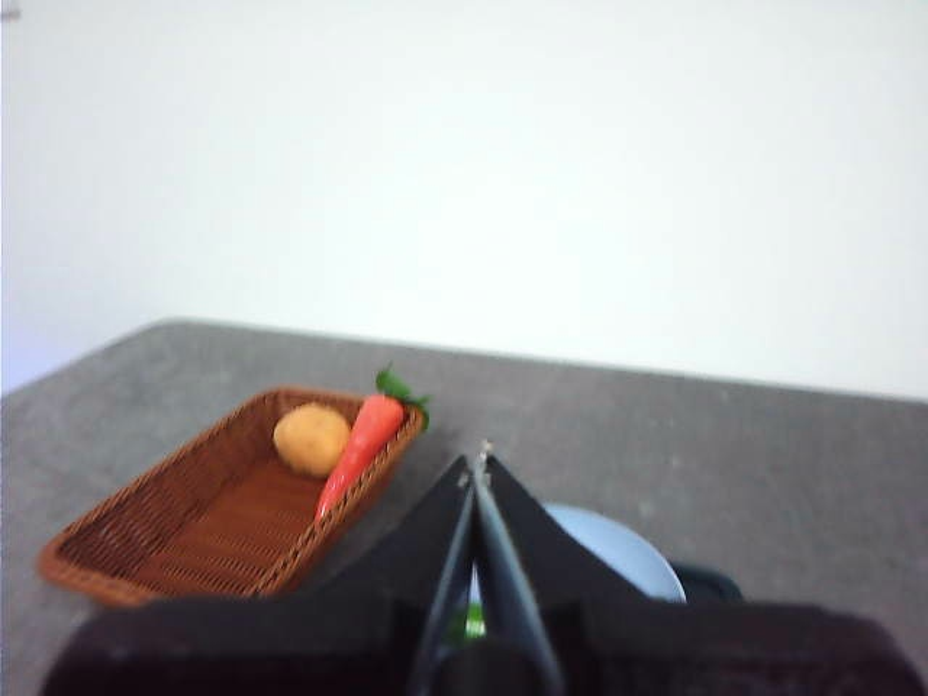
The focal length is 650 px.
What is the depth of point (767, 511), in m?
0.558
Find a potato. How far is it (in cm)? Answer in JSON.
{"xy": [311, 435], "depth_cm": 60.2}
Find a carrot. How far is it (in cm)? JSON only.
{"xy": [379, 421], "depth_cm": 59.3}
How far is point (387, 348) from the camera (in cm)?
91.2
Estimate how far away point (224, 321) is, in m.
1.022
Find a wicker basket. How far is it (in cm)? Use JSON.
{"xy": [213, 521], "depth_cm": 57.2}
